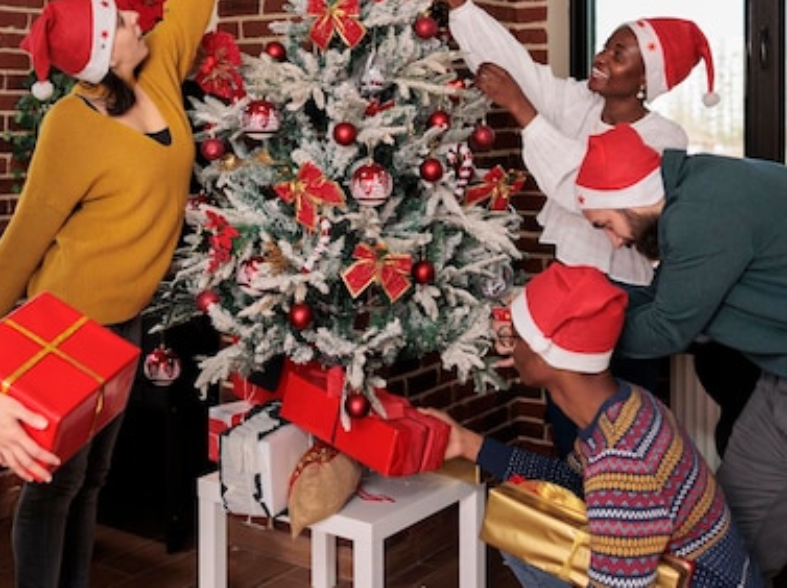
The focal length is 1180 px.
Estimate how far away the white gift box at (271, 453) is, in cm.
289.8
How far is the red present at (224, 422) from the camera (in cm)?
313.5
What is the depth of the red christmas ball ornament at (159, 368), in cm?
306.2
